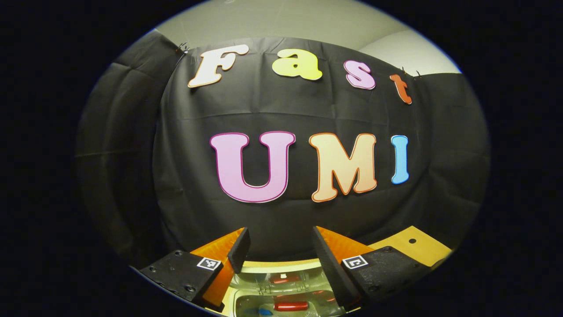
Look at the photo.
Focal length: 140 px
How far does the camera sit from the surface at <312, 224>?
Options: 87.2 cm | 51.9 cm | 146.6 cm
51.9 cm
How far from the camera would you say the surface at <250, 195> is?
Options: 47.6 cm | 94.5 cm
47.6 cm
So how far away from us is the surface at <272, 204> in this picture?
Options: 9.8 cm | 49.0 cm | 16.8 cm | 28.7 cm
49.0 cm
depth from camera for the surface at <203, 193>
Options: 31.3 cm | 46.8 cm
46.8 cm
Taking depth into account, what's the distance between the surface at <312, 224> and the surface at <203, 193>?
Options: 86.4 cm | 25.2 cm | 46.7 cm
46.7 cm
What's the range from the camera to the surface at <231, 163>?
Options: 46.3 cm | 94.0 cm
46.3 cm
